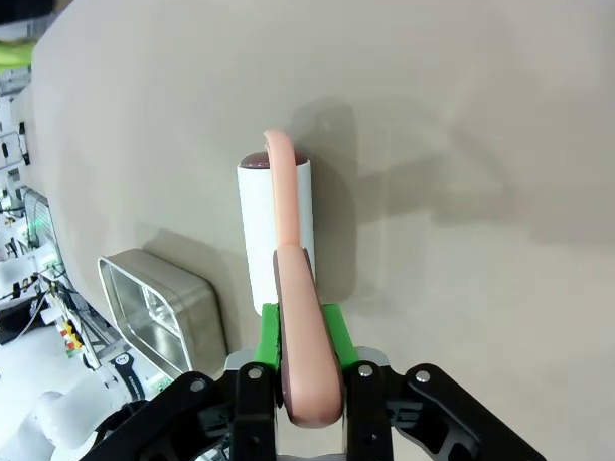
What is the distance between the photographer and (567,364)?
0.535 ft

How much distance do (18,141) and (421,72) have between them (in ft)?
7.516

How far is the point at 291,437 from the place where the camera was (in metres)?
0.362

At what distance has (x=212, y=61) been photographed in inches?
10.08

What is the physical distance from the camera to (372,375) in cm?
10.2

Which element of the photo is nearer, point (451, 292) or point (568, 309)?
point (568, 309)

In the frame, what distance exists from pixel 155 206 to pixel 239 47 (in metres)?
0.208

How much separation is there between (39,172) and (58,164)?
4.314 feet

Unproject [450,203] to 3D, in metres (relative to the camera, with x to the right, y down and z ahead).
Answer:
(0.076, -0.014, 0.185)

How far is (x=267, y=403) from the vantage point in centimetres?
9.2

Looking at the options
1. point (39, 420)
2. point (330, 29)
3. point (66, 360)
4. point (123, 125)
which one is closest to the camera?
point (330, 29)

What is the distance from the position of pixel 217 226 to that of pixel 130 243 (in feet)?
0.685

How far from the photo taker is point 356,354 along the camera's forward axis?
11.8 centimetres

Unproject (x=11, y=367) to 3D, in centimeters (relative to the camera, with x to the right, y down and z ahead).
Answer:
(-256.5, 117.0, 224.2)

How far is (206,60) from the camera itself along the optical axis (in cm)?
25.9

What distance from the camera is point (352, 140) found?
209 millimetres

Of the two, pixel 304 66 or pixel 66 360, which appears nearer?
pixel 304 66
